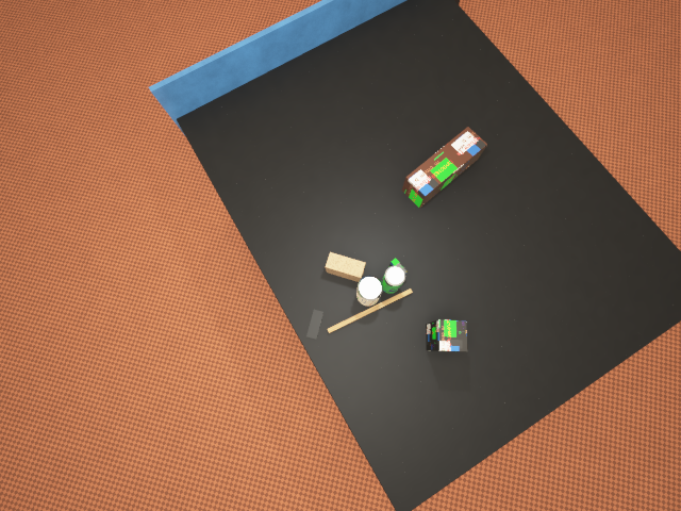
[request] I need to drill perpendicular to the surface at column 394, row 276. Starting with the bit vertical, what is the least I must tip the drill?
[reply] 1 deg
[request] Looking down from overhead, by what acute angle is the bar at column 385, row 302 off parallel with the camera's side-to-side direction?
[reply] 25 deg
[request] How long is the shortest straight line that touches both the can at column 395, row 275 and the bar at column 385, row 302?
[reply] 1 centimeter
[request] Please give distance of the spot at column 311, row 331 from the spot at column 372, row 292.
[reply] 23 centimeters
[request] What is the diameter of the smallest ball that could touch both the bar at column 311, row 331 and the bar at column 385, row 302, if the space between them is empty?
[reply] 2 centimeters
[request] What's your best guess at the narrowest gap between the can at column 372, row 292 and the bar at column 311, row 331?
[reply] 10 centimeters
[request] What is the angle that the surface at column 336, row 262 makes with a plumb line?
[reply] 90 deg
